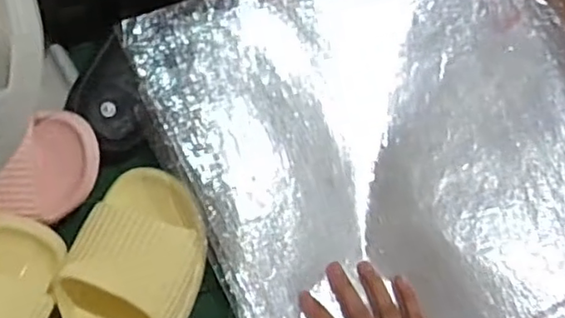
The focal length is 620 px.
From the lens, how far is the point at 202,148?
506mm

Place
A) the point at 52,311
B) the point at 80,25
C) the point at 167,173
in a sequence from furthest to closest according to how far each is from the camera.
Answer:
the point at 80,25, the point at 167,173, the point at 52,311

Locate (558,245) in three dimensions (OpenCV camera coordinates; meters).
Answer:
(0.229, 0.072, 0.509)

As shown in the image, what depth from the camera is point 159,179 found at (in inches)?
21.99

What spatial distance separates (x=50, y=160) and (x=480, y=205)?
366 mm

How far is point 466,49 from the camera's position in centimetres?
57.4

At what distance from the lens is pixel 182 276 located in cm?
51.2

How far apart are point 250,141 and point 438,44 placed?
19.9 centimetres

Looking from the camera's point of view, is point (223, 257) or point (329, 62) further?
point (329, 62)

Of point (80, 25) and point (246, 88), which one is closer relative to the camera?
point (246, 88)

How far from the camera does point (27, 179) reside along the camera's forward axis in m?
0.503

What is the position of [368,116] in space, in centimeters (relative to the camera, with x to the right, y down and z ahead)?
(7.7, -3.8, 56.0)

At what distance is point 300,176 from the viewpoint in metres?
0.537

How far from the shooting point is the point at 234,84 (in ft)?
1.740

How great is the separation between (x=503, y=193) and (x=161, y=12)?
326mm

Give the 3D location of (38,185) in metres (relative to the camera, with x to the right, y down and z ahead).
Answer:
(-0.200, 0.022, 0.506)

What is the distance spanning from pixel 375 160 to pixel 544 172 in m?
0.142

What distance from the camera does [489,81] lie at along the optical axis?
0.564 m

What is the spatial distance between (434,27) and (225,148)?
229 mm

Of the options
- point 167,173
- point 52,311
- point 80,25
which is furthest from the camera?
point 80,25

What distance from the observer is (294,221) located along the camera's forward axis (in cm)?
52.4

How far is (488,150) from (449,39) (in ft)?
0.362

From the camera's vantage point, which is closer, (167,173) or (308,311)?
(308,311)
